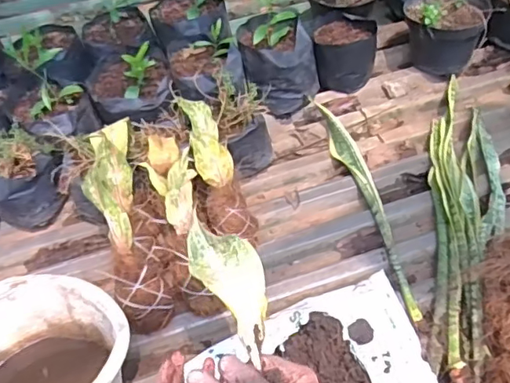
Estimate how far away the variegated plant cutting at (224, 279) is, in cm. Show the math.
Opposite edges: (194, 210), (259, 370)
Actual size: about 16.4 cm
Size in the image = sqrt((259 - 194)^2 + (370 - 210)^2) = 173 px
Focal length: about 540 px
Distance from the camera = focal length * actual size / size in the image = 540 * 16.4 / 173 = 51.2 cm
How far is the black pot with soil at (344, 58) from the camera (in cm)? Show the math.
Opposite edges: (342, 12), (342, 92)
Actual size: about 17.3 cm
Size in the image = 92 - 12 = 80 px
Distance from the camera = focal length * actual size / size in the image = 540 * 17.3 / 80 = 116.8 cm
